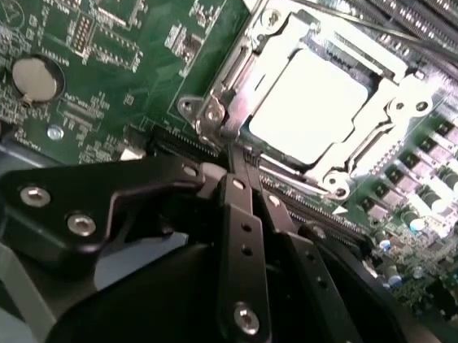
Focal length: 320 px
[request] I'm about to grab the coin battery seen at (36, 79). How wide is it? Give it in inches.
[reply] That'd be about 0.9 in.
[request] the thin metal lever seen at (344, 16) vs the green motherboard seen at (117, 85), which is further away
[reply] The green motherboard is deeper.
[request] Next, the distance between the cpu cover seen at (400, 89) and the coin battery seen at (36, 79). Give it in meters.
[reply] They're about 0.163 m apart.
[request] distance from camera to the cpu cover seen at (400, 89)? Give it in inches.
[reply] Roughly 5.6 in.
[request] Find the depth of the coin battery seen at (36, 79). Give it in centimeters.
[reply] Estimated at 14.4 cm.
